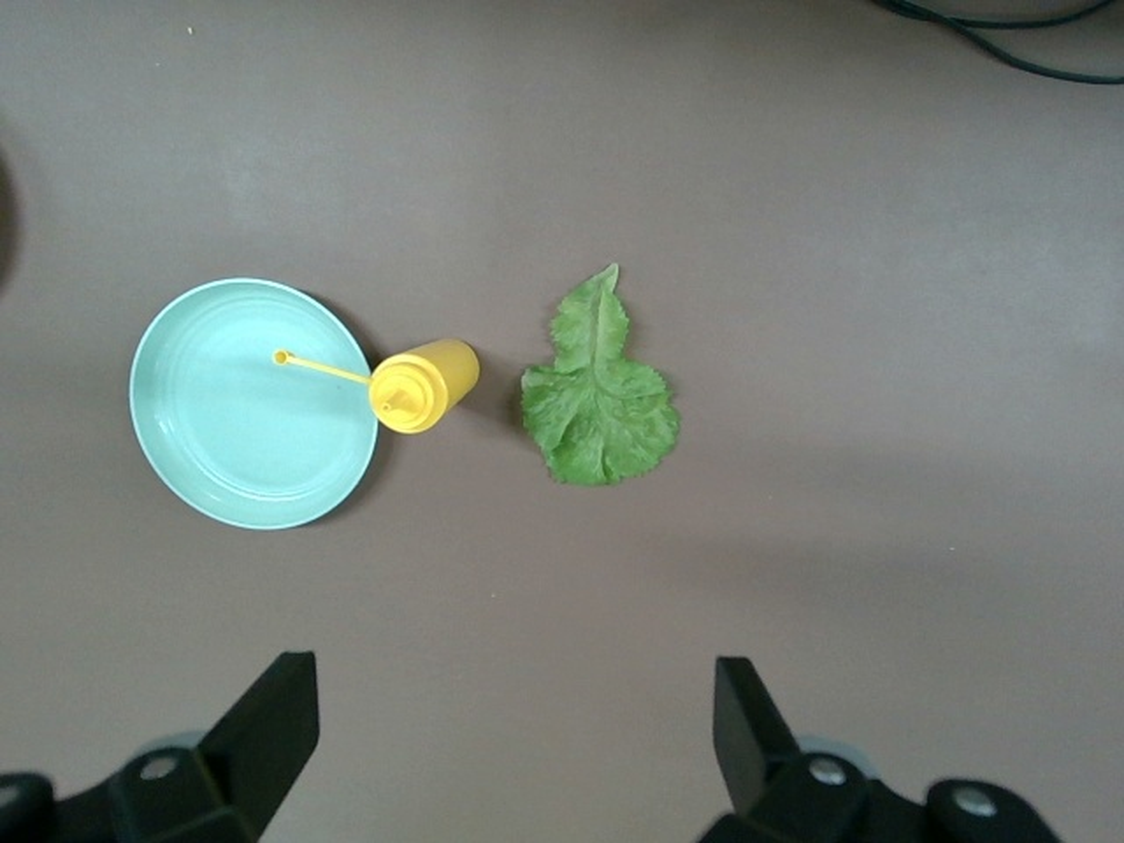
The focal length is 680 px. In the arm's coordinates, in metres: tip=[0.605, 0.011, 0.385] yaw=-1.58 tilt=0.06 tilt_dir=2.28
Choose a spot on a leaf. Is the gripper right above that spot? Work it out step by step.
Leaf: pixel (599, 413)
Spot straight below the gripper: (570, 424)
Gap right in the picture ≈ 0.023 m
Gap up in the picture ≈ 0.009 m
Picture right, in the arm's axes = (cos(yaw), sin(yaw)) = (cos(-1.58), sin(-1.58)) = (-0.009, -1.000)
Picture up, in the arm's axes = (-sin(yaw), cos(yaw)) = (1.000, -0.009)
Move = gap right · picture right + gap up · picture up = 0.023 · (-0.009, -1.000) + 0.009 · (1.000, -0.009) = (0.009, -0.023) m
New position = tip + move = (0.605, 0.011) + (0.009, -0.023) = (0.614, -0.012) m
Length of the move = √(0.009² + (-0.023)²) = 0.025 m
Lined up (within 0.02 m)? 0.025 ≥ 0.02, so no
